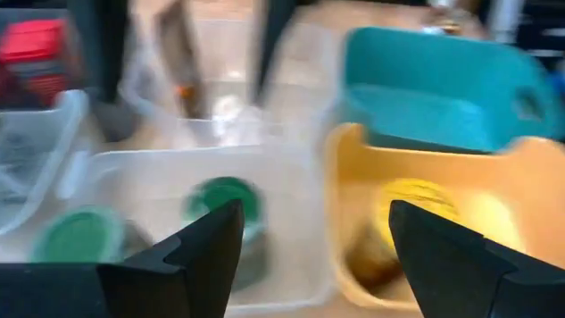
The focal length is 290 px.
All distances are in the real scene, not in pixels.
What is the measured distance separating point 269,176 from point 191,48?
0.164 meters

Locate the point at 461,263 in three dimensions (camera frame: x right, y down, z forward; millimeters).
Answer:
(42, 25, 67)

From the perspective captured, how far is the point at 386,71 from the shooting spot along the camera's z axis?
0.373 meters

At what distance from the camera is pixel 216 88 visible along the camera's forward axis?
1.256 ft

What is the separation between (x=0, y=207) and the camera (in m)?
0.269

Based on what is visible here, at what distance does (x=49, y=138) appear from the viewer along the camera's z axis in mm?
277

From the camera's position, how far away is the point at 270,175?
305 mm

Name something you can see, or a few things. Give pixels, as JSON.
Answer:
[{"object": "clear tray", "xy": [290, 178]}]

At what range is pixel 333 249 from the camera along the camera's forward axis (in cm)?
18.7

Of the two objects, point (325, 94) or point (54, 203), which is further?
point (325, 94)

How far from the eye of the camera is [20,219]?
18.7cm

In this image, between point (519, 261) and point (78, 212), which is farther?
point (78, 212)

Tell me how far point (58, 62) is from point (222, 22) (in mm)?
261

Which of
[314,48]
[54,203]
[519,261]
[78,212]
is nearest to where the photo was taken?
[519,261]

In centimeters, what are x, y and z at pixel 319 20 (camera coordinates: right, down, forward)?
(6.5, -23.7, 49.8)

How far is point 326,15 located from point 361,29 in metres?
0.202

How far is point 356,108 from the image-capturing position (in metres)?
0.262

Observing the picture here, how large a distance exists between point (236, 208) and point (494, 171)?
28.6cm
